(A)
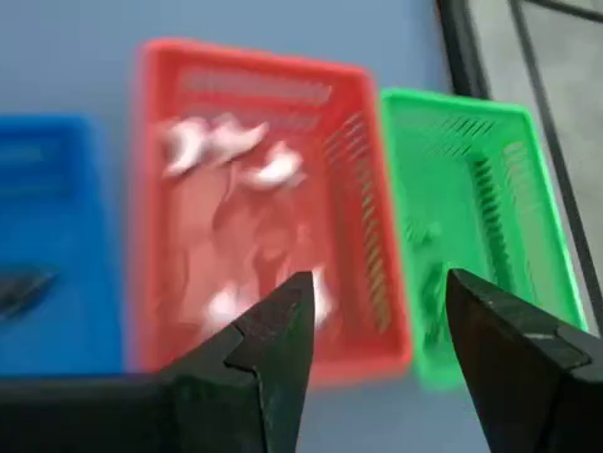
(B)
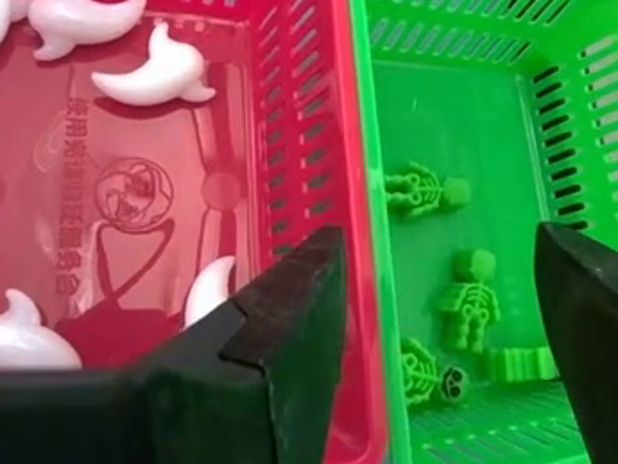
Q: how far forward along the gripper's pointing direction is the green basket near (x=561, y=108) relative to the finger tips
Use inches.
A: 4.8 in
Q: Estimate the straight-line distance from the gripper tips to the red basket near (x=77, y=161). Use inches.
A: 4.4 in
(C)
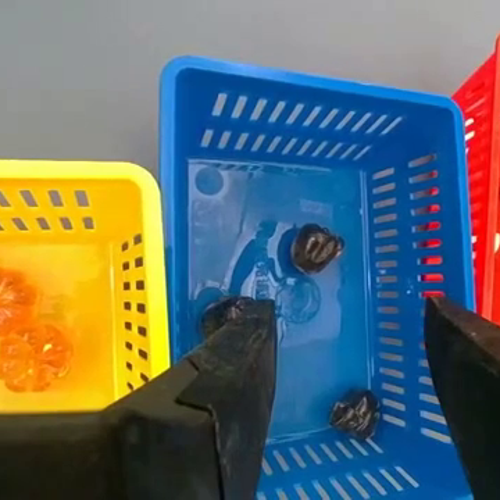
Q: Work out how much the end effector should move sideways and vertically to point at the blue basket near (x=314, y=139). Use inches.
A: left 0.2 in, up 1.3 in
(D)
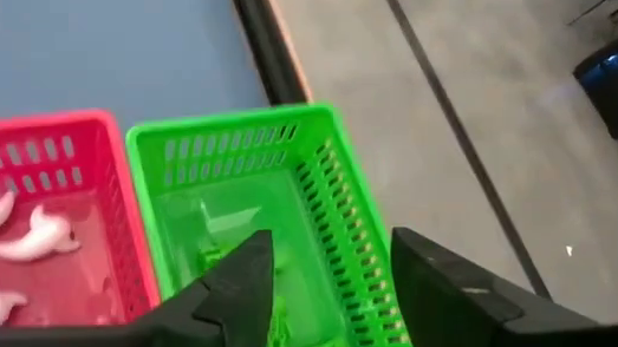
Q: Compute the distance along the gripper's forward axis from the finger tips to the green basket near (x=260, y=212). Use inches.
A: 4.6 in
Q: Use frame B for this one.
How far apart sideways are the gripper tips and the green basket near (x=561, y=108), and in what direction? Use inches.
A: right 2.4 in
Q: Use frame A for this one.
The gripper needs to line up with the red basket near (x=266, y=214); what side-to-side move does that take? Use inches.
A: left 2.0 in
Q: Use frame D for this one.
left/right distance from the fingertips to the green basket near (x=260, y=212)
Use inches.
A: left 1.2 in
